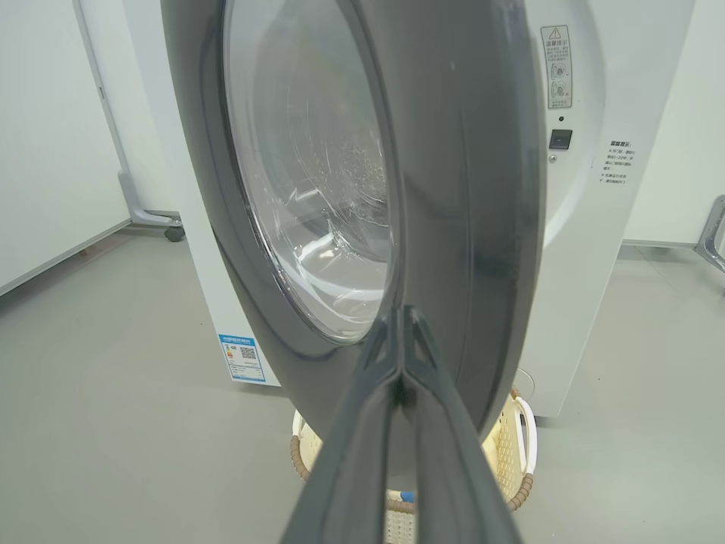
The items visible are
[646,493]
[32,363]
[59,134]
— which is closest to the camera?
[646,493]

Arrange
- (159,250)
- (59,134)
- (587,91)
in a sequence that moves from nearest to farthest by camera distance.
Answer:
(587,91) → (59,134) → (159,250)

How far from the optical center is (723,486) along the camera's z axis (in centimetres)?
49.1

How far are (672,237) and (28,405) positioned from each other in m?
1.60

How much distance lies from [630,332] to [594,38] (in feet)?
2.35

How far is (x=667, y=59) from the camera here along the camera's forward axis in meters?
0.32

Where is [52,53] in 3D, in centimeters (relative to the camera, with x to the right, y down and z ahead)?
(-82.1, -58.0, 100.8)

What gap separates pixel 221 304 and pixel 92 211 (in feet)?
2.85

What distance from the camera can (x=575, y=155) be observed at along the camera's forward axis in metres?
0.39

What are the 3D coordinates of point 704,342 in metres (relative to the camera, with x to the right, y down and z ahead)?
(0.770, 0.161, 0.756)

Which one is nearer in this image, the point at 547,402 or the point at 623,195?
the point at 623,195

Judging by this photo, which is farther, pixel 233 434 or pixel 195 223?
pixel 233 434

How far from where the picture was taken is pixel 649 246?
1.15 metres

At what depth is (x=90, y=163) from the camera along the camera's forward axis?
1165 mm

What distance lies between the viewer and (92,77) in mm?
1134

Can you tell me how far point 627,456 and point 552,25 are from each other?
0.62m

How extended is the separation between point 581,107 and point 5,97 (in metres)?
1.24

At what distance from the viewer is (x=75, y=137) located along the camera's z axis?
1.11 meters

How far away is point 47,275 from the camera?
1138mm

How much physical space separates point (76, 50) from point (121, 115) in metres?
0.20

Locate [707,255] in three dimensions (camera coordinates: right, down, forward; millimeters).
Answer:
(1001, -46, 972)

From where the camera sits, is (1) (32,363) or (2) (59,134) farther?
(2) (59,134)

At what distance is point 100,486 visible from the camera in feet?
1.90
